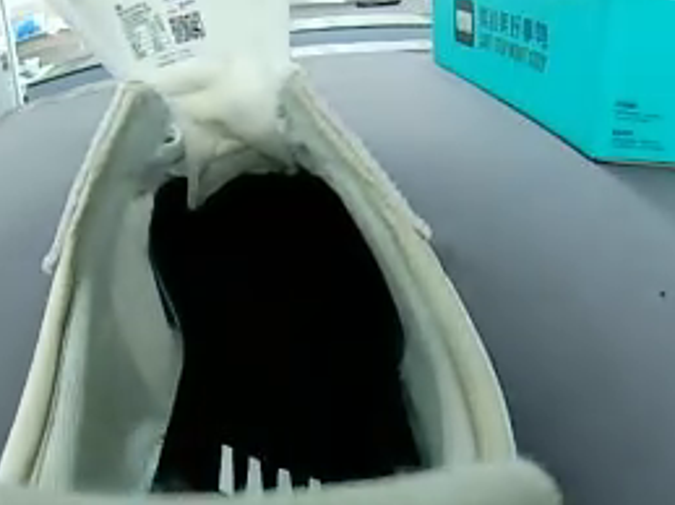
### The surface at (488, 87) vs the surface at (243, 482): how much deeper into the scene is the first?
16.1 in.

### The surface at (316, 29) vs the surface at (608, 121): how much deeper into the scene is the first?
31.6 in.

### The surface at (61, 71) vs the surface at (624, 488): how much deeper into the scene is the first?
39.8 in.

### How far is the surface at (243, 482) away from the surface at (316, 29)?
46.6 in.

### Find the distance between the surface at (462, 74) and the camera.
23.7 in.

### What distance is there between the surface at (61, 71) and the surface at (488, 87)?
41.0 in.

### What is the Euclidean distance between the surface at (608, 121) and the surface at (462, 74)?
10.4 in.

